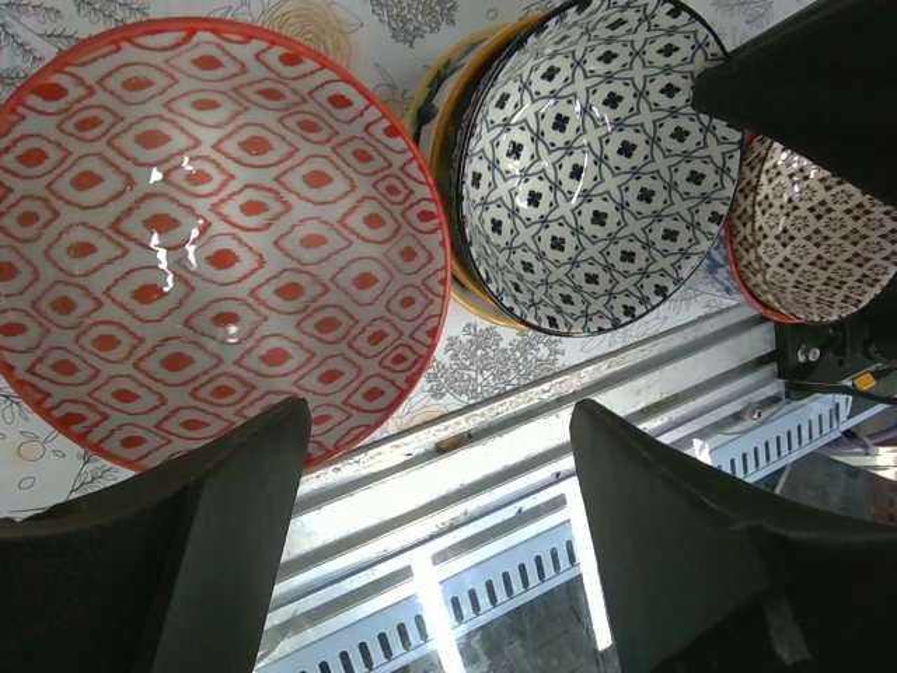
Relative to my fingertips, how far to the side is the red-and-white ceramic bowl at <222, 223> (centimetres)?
Measured sideways from the fingers, the position of the red-and-white ceramic bowl at <222, 223> is 7.2 centimetres left.
